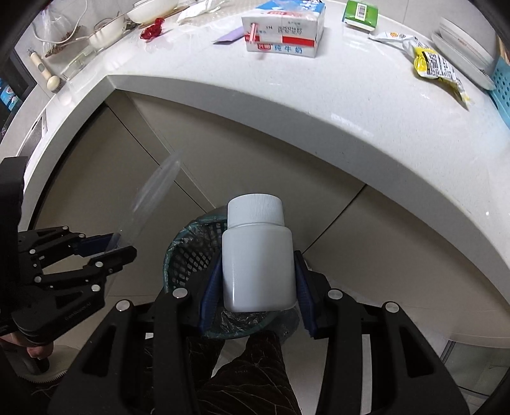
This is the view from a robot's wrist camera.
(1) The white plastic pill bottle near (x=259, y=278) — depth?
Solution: The white plastic pill bottle near (x=259, y=278) sits about 9.4 centimeters away.
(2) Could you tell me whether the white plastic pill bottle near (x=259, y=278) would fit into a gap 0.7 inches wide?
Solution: No
